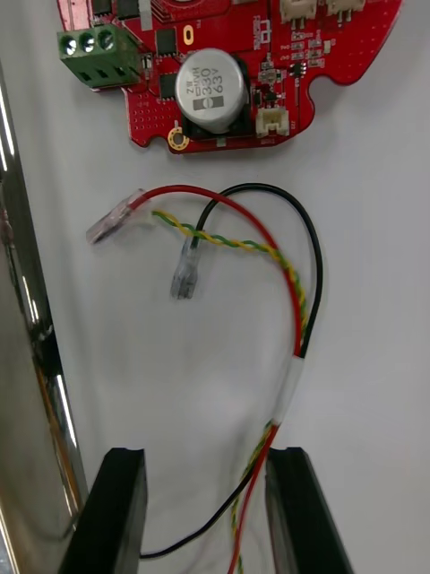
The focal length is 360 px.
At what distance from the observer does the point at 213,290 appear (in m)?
0.115

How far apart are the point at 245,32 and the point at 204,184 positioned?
39mm

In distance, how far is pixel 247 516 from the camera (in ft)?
0.453

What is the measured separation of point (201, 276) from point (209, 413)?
0.050m

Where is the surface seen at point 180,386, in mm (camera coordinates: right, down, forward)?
(-9, 35, 124)

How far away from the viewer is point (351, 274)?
0.112 metres

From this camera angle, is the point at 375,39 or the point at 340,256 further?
the point at 340,256

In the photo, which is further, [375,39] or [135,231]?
[135,231]

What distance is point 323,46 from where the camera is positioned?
0.279 ft

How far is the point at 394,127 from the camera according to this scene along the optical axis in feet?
0.331

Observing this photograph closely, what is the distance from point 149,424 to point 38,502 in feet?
0.141

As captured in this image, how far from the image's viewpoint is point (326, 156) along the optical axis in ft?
0.340

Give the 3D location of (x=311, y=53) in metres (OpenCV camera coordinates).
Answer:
(0.026, -0.057, 0.086)

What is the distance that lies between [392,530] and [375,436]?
1.78 inches

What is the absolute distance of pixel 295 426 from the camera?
127 mm

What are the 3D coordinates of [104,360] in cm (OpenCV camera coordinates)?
(-3.6, 2.6, 12.3)

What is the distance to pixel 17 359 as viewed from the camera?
109mm

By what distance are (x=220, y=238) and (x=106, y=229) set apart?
0.036 m

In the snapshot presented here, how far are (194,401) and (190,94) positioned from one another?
96 mm

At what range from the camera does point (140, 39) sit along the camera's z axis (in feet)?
0.307

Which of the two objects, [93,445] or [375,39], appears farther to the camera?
[93,445]

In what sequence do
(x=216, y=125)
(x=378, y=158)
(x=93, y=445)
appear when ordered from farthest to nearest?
(x=93, y=445) → (x=378, y=158) → (x=216, y=125)

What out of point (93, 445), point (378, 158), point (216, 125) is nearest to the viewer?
point (216, 125)
